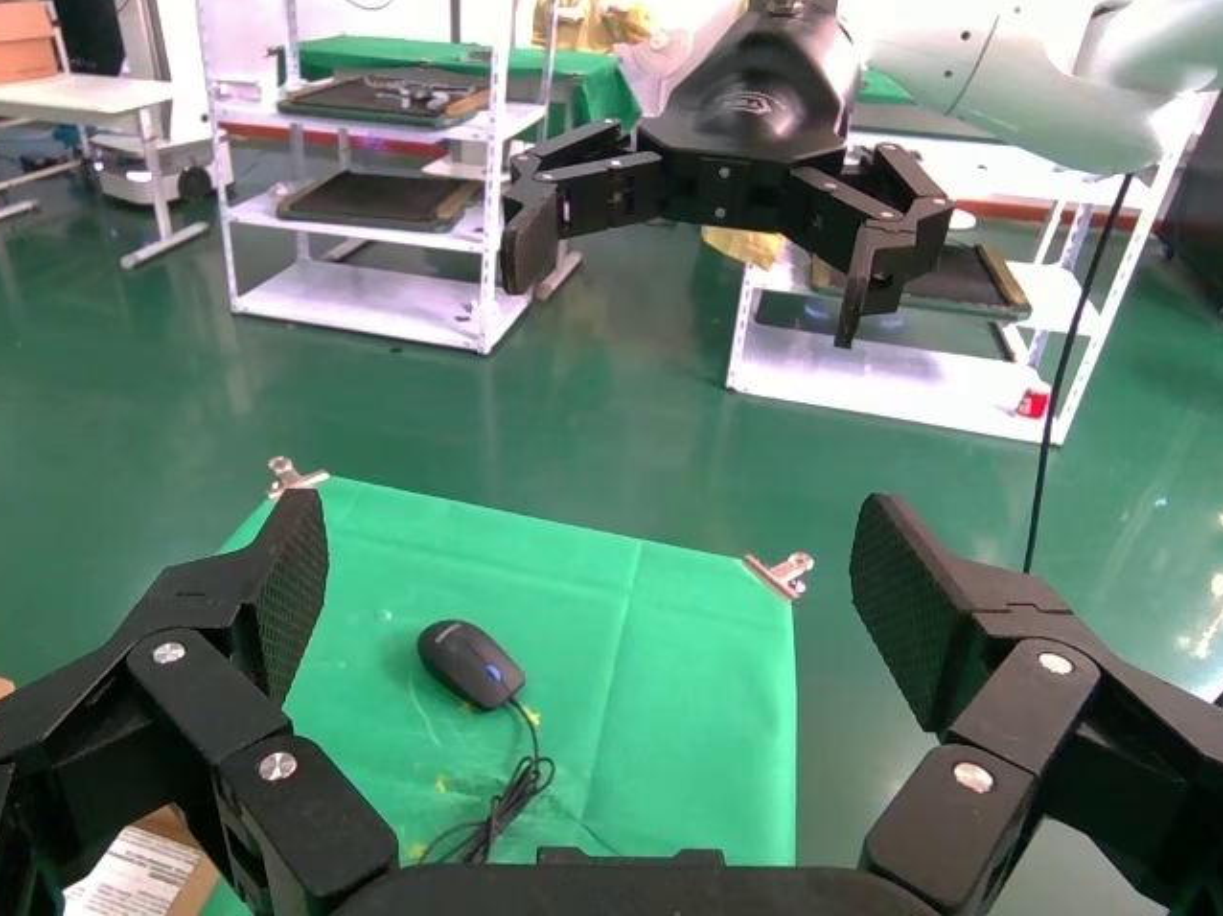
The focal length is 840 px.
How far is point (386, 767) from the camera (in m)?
0.64
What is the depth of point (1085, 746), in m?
0.10
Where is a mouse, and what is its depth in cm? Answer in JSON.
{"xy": [472, 665], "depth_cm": 69.2}
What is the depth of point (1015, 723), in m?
0.09
